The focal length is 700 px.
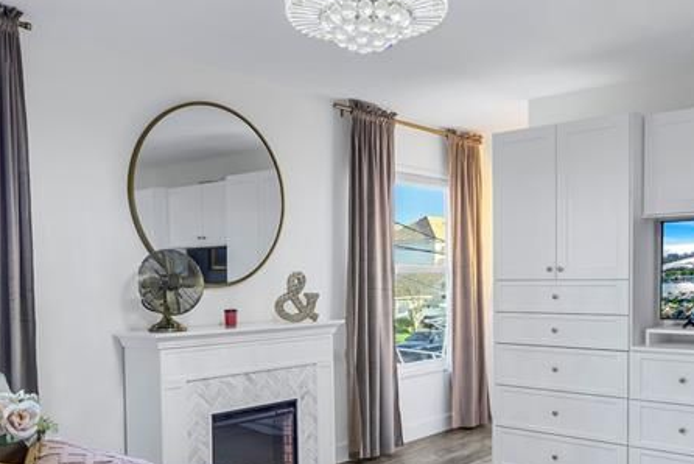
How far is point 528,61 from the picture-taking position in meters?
3.99

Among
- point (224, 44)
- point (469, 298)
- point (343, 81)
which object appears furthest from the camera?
point (469, 298)

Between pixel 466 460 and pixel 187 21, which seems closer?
pixel 187 21

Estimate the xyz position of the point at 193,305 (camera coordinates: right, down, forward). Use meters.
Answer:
(-0.83, 0.42, 3.79)

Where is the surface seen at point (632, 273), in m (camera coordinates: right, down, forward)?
(1.59, 0.24, 3.83)

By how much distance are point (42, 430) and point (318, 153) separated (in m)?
2.91

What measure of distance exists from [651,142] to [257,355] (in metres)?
2.51

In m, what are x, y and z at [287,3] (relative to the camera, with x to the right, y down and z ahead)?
(-0.18, -0.67, 2.19)

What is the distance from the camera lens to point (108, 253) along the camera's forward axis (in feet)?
11.8

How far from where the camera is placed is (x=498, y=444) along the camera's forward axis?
14.3 feet

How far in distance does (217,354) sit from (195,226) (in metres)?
0.79

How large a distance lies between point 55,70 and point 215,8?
0.85 metres

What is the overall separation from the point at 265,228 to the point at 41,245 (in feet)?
4.61

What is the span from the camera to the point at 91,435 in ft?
11.2

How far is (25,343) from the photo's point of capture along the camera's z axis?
10.2 feet

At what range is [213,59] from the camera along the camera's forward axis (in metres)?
3.99

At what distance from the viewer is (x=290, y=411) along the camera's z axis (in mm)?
4102

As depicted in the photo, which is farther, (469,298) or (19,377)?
(469,298)

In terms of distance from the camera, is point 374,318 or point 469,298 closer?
point 374,318

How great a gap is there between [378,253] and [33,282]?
2403 millimetres

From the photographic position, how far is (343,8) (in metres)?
2.15

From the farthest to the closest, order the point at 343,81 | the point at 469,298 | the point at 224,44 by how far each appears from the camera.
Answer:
the point at 469,298, the point at 343,81, the point at 224,44

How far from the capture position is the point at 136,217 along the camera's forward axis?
3.71 metres
